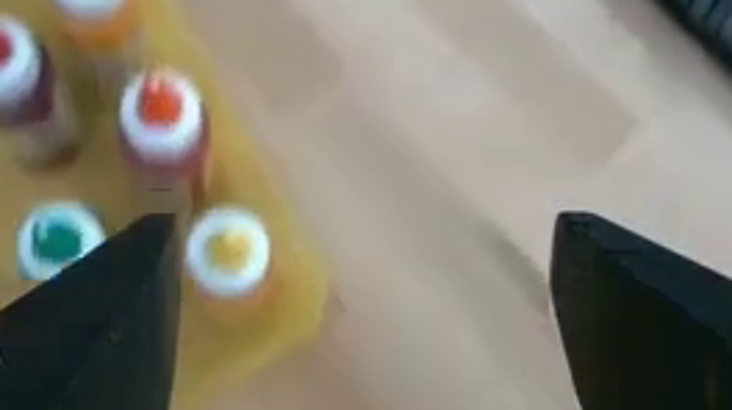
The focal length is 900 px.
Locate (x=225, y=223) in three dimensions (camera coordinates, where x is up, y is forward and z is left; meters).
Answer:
(-0.006, 0.296, 0.046)

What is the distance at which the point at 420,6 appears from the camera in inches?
17.03

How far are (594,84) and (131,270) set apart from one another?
37.8 centimetres

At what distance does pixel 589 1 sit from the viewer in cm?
44.6

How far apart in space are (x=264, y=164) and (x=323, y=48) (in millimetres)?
63

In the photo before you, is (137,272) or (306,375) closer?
(137,272)

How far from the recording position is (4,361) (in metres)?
0.068

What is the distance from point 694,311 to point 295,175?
1.074ft

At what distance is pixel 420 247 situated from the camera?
1.329 ft

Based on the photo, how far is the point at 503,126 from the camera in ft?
1.392

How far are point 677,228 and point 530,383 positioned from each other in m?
0.100

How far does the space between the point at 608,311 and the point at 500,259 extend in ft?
1.025

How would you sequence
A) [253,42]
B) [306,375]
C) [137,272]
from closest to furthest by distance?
[137,272], [306,375], [253,42]

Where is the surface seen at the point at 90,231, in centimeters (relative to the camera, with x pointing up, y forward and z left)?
(-0.8, 28.9, 9.0)

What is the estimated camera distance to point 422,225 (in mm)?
408

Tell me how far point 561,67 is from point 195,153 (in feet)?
0.663

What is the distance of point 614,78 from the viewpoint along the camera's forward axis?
1.437 feet

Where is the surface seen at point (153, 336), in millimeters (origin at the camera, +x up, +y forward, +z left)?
(-12, 87, 20)

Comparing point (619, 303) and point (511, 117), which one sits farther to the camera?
point (511, 117)

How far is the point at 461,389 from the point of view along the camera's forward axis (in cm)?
39.4

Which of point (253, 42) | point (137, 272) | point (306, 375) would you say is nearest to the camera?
point (137, 272)

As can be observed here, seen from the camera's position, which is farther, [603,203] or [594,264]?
[603,203]

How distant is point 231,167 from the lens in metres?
0.400
